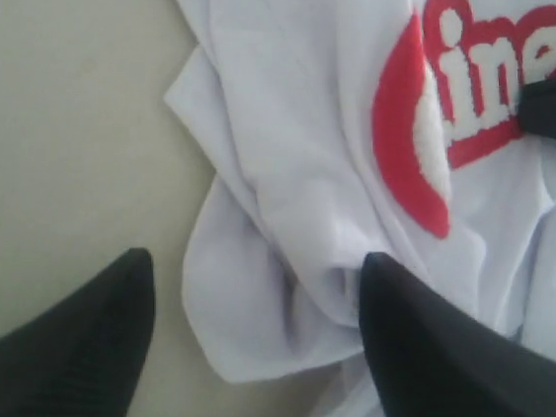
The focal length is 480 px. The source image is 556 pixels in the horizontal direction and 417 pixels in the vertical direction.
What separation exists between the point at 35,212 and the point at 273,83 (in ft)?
0.282

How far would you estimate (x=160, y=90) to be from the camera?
150mm

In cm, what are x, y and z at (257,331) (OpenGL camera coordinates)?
(-0.7, -4.2, -17.1)

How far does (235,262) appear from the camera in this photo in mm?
166

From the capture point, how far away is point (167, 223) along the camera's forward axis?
153 millimetres

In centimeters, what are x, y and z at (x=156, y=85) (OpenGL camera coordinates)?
(-3.8, 3.8, -14.9)

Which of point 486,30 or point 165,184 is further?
point 486,30

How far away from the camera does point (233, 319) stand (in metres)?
0.166

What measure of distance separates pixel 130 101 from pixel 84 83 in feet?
0.045

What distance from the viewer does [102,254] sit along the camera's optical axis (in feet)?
0.465

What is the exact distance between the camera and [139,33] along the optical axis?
0.145 meters

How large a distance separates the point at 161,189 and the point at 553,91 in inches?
8.10

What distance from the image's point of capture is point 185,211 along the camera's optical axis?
15.7cm

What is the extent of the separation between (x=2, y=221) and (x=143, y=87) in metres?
0.054

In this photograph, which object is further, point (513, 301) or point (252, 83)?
point (513, 301)

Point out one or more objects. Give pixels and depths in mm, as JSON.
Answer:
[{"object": "white T-shirt", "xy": [253, 322], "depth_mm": 170}]

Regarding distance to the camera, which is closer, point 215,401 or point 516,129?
point 215,401

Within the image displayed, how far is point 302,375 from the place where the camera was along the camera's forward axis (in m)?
0.190
